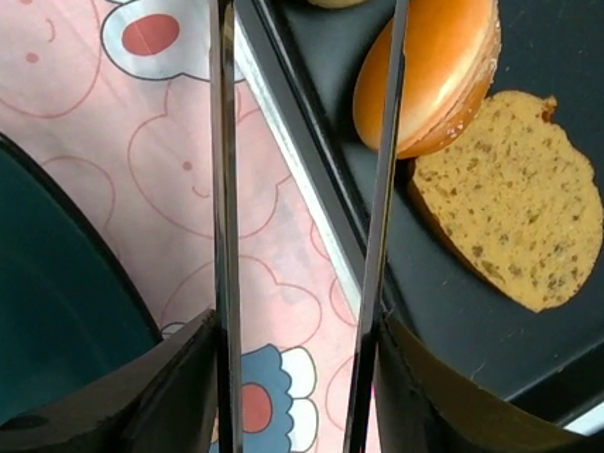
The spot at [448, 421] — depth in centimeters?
around 7.4 cm

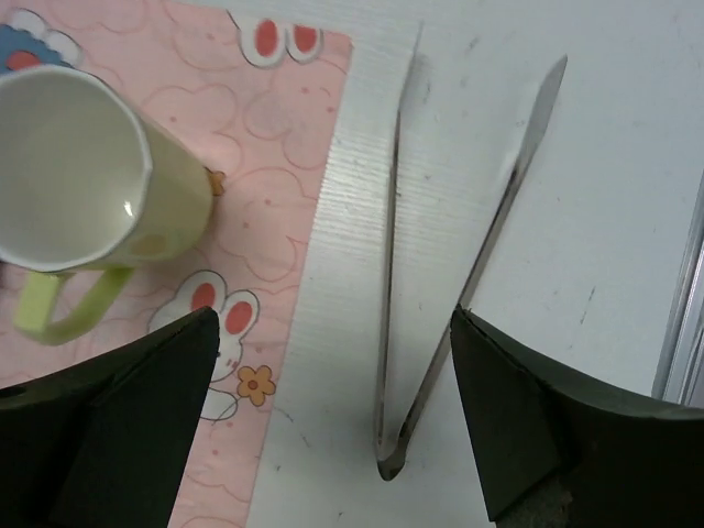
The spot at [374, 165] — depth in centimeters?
around 28.4 cm

